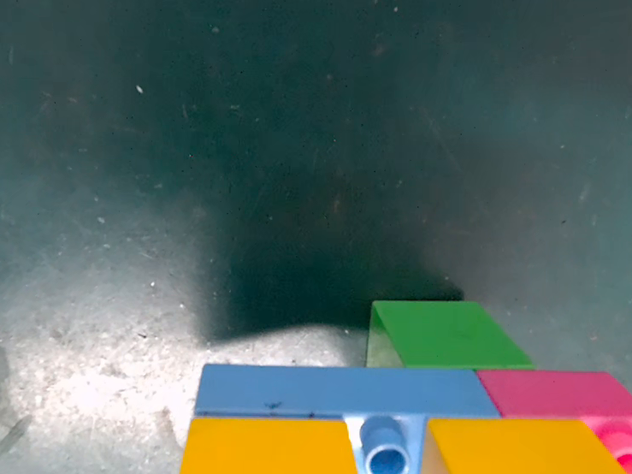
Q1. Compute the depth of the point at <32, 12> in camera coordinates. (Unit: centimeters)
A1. 12.8 cm

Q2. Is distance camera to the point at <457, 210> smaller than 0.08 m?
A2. no

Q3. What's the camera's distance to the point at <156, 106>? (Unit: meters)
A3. 0.139 m

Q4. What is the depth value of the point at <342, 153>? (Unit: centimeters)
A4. 15.2 cm

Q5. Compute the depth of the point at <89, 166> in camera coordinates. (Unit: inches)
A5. 5.5 in

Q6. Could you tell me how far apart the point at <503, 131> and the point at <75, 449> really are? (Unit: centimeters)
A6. 14.5 cm

